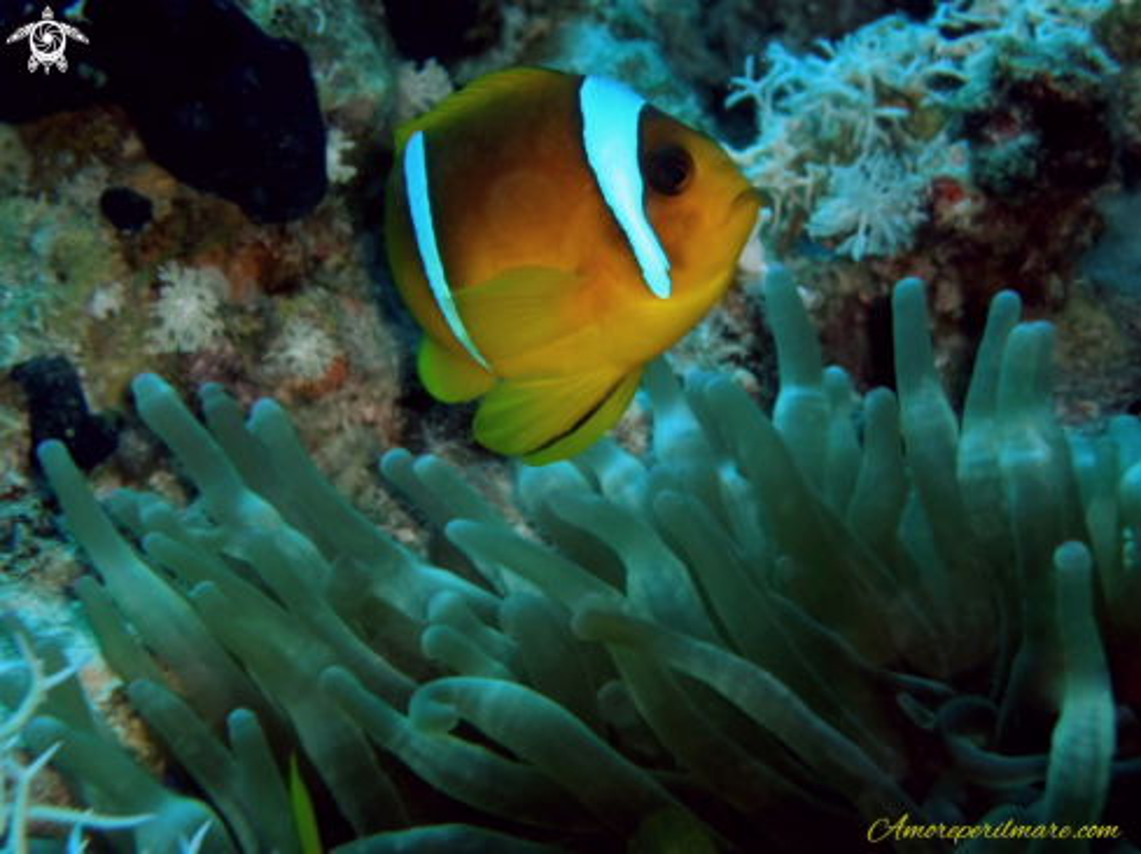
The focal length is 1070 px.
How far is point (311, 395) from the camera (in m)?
0.223
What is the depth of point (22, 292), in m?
0.205
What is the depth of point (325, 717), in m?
0.155
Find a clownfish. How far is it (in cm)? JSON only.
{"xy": [554, 250], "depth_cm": 15.6}
